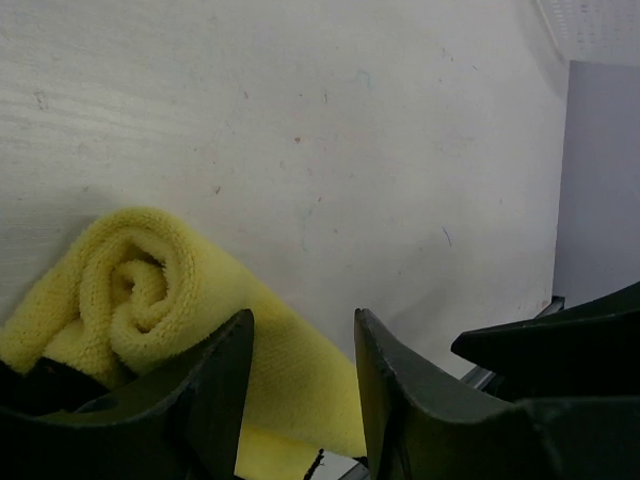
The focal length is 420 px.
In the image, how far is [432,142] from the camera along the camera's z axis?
0.968 feet

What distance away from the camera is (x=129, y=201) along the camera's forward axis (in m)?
0.134

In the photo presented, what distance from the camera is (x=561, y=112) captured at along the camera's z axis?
0.614 m

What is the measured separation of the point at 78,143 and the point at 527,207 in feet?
1.661

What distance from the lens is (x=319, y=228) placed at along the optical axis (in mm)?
207

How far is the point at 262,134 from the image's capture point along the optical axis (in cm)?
17.5

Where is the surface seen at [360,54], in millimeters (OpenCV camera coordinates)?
(21, -98, 222)

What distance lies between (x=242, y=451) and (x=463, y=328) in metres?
0.270

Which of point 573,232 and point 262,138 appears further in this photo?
point 573,232

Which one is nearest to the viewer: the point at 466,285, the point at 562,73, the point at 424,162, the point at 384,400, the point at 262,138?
the point at 384,400

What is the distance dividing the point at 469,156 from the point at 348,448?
0.267m

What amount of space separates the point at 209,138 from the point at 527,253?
48.6 cm

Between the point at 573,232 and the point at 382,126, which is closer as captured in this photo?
the point at 382,126

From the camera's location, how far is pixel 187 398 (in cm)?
7.6

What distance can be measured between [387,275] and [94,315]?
7.20 inches

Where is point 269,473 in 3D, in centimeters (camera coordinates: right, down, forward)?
(-2.0, 9.3, 16.4)

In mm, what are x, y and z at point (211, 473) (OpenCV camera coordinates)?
(-23, 50, 88)

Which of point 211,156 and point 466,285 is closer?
point 211,156

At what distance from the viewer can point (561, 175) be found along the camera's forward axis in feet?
2.280

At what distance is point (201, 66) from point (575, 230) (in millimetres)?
720

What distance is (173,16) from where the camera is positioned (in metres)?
0.140

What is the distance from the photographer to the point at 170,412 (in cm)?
6.7

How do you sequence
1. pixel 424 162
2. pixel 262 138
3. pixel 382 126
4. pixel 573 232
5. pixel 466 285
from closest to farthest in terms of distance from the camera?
1. pixel 262 138
2. pixel 382 126
3. pixel 424 162
4. pixel 466 285
5. pixel 573 232
